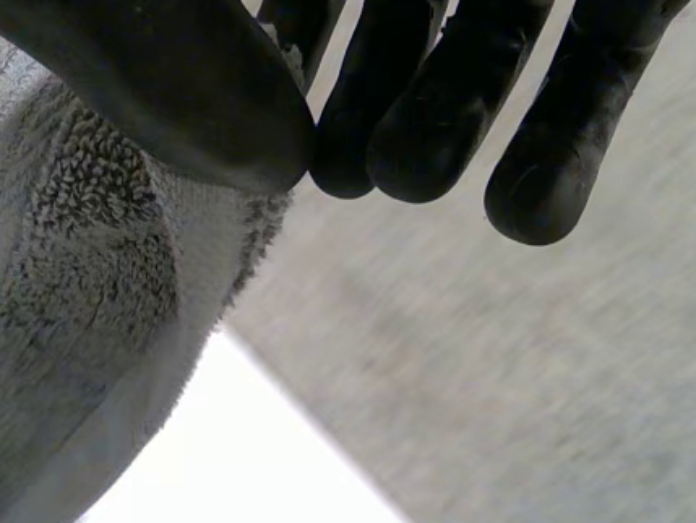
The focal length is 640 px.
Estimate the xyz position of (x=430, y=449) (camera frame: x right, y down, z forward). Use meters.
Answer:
(0.096, 0.219, 0.755)

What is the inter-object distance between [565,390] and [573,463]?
8.5cm

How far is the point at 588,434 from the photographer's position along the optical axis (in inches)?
27.93

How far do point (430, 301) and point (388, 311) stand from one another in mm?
50

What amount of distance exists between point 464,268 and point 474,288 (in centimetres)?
2.4

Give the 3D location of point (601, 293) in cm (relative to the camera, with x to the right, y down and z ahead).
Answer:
(26.8, 3.3, 68.3)

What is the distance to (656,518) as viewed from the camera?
27.78 inches

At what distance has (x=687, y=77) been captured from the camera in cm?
63.1

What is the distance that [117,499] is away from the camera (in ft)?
1.57

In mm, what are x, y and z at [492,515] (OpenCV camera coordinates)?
(167, 294, 750)

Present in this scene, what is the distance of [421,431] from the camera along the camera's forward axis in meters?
0.75

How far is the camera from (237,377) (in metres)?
0.72

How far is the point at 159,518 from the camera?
0.49 meters

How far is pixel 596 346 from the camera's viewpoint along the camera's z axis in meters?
0.69

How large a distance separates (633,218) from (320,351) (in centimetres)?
37.6

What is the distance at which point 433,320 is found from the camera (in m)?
0.73

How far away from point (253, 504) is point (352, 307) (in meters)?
0.25

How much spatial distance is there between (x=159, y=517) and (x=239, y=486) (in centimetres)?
10.7
